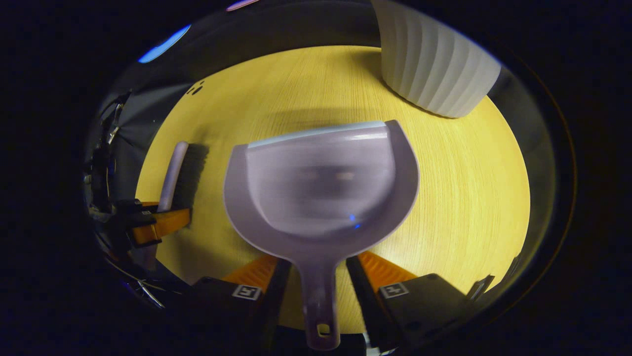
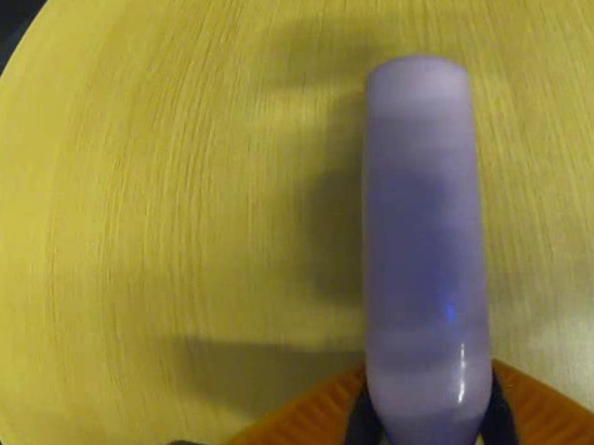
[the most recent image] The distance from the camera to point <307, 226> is 18 cm.
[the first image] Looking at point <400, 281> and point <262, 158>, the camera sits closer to point <400, 281>.
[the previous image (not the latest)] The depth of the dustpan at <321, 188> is 15 cm.
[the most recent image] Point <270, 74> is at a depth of 21 cm.
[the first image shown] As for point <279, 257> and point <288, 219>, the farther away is point <288, 219>.
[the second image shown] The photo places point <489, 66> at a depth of 17 cm.
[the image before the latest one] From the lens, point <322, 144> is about 15 cm away.
